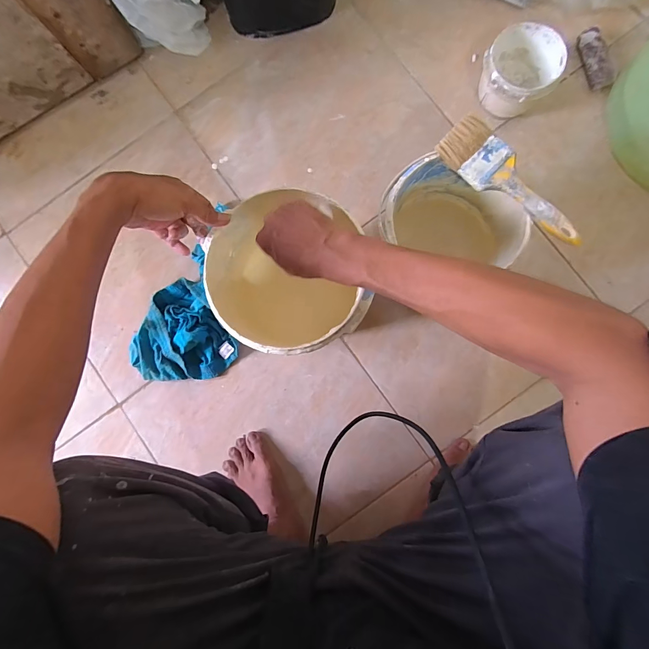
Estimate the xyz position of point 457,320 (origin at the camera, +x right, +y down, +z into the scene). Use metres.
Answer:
(0.111, -0.003, 0.288)

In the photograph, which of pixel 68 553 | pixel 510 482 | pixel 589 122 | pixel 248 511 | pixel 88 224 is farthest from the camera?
pixel 589 122

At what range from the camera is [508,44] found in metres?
0.562

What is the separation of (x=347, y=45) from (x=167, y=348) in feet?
2.076

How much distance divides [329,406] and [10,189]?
2.359ft

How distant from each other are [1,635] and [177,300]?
500mm

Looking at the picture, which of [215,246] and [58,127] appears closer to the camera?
[215,246]

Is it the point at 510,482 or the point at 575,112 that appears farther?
the point at 575,112

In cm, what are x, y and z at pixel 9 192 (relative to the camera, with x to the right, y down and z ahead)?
(-59.1, -24.7, 64.9)

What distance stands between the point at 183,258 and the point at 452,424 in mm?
551

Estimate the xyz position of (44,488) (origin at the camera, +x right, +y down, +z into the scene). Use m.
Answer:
(-0.179, 0.105, 0.220)

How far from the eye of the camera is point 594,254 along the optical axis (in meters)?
0.588

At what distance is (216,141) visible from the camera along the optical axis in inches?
25.33

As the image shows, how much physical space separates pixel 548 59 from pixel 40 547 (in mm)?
823

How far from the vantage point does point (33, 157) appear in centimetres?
65.1

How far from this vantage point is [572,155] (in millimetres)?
595

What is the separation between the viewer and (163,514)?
284mm

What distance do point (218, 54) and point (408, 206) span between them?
460 millimetres

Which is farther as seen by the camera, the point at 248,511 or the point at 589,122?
the point at 589,122

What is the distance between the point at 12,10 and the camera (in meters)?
0.501

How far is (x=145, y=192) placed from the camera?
1.161ft

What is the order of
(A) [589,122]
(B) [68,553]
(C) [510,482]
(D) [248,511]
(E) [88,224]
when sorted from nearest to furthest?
1. (B) [68,553]
2. (C) [510,482]
3. (E) [88,224]
4. (D) [248,511]
5. (A) [589,122]

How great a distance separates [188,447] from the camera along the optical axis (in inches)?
23.59
